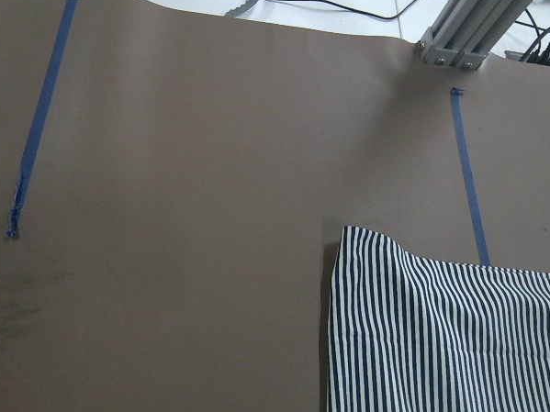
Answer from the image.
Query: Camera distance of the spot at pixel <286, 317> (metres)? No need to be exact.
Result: 0.34
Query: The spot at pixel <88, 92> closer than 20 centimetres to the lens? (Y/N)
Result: N
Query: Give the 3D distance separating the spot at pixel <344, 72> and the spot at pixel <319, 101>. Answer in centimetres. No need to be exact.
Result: 5
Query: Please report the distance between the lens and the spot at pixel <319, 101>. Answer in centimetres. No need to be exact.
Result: 43
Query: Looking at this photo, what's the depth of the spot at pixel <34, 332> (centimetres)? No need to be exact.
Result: 30
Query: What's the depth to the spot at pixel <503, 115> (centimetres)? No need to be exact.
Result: 46
